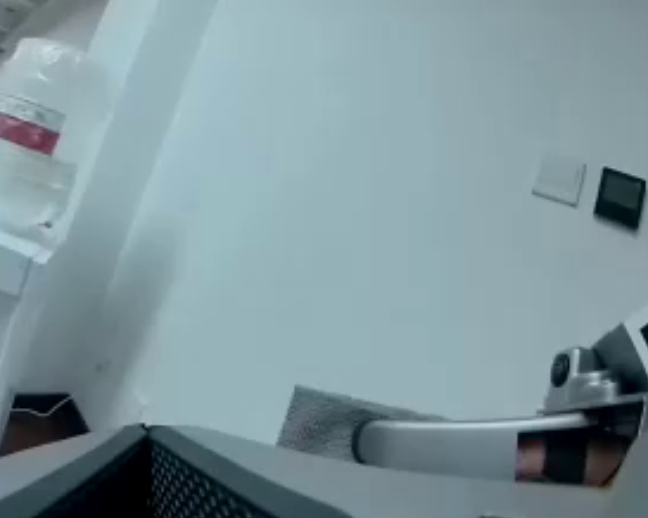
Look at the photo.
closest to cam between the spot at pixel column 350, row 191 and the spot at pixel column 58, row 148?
spot at pixel column 58, row 148
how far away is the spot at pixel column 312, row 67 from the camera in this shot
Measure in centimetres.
94.9
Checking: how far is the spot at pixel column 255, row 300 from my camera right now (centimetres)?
90.6
